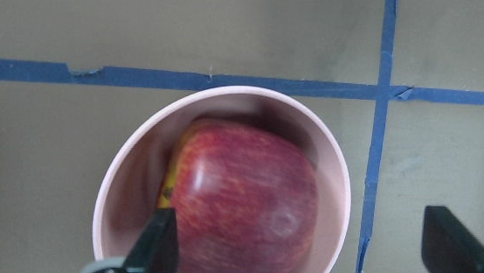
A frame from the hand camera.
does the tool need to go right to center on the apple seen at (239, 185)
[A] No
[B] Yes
[A] No
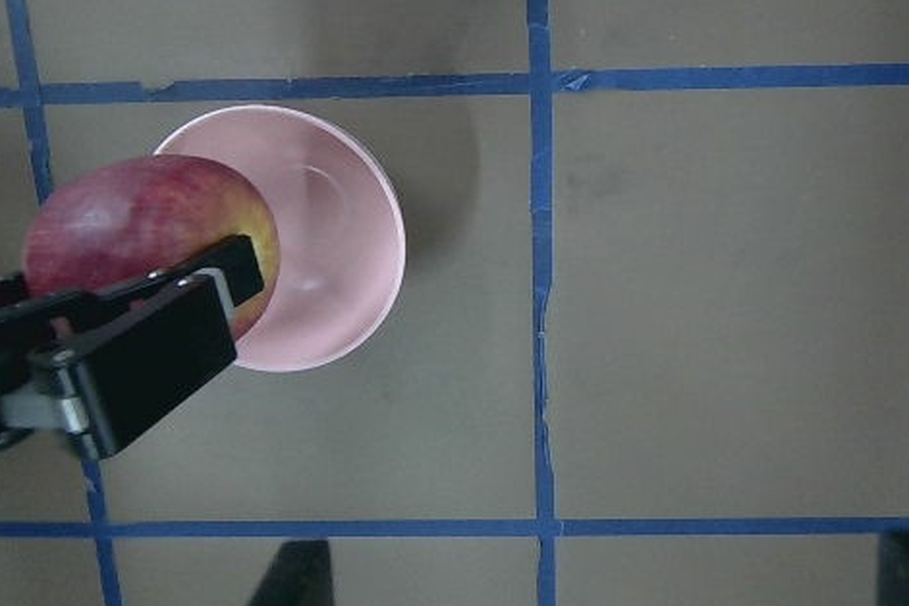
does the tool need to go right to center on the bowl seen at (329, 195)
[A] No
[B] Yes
[A] No
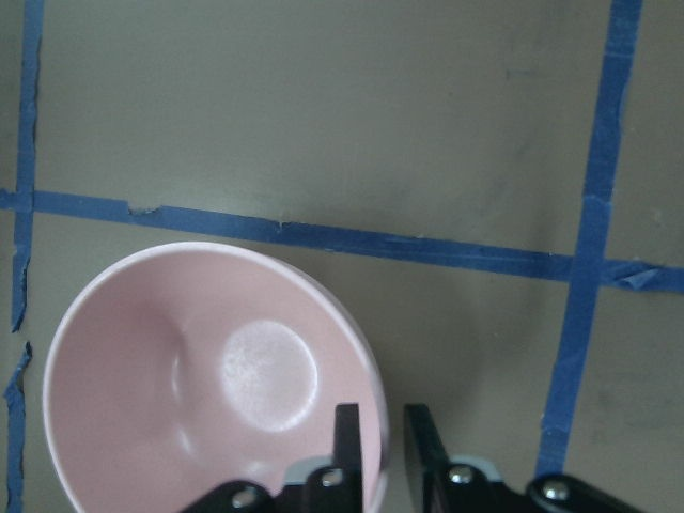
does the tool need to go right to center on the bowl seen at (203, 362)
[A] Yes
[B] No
[B] No
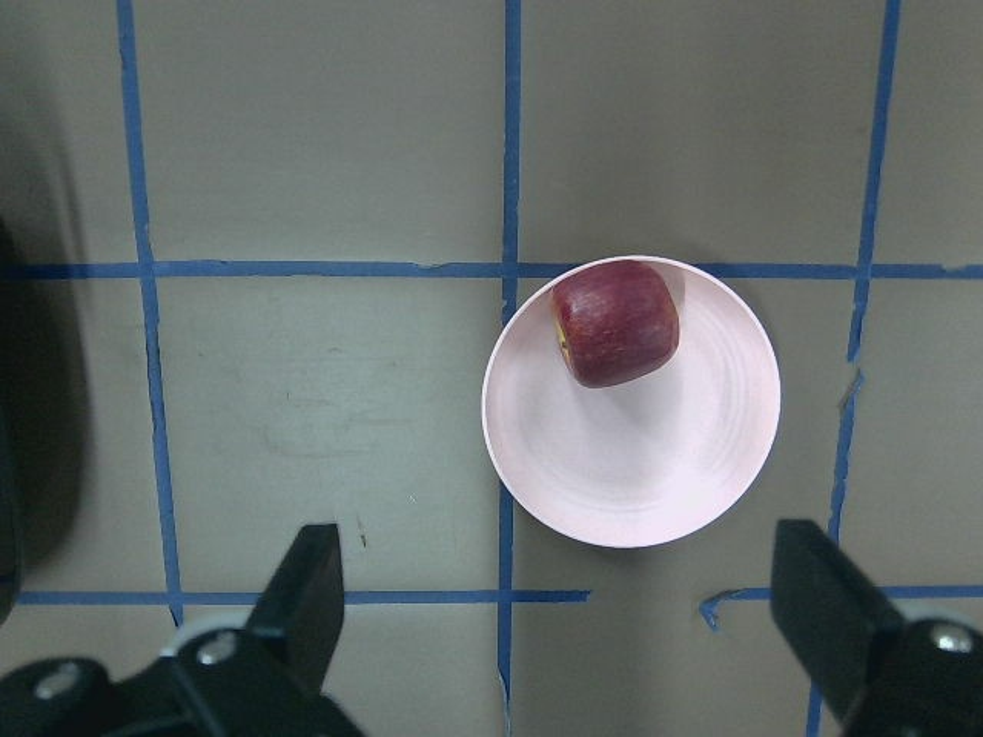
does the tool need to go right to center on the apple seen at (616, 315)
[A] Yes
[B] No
[A] Yes
